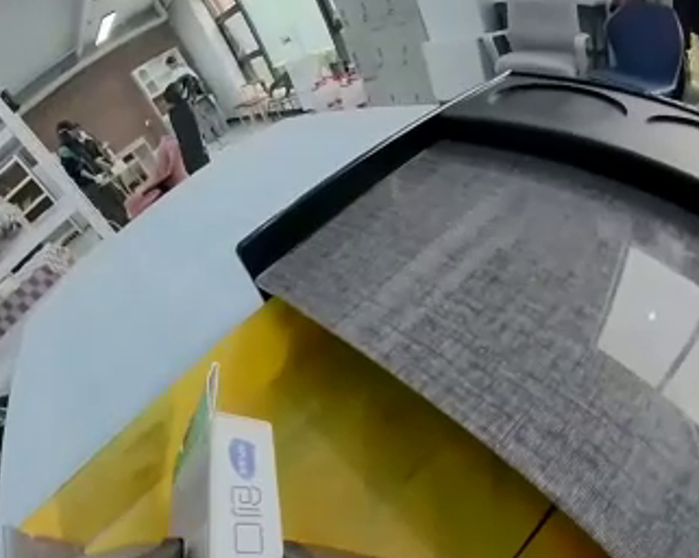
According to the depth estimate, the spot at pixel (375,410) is 17.2 cm from the camera.
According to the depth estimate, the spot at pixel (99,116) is 418.5 cm from the camera.
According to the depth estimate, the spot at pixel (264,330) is 19.3 cm from the camera.
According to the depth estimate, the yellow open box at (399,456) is 15.1 cm from the camera.
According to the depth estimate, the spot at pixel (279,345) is 20.2 cm from the camera.
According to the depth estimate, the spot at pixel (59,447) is 18.1 cm from the camera.
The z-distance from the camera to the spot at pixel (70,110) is 387.1 cm.
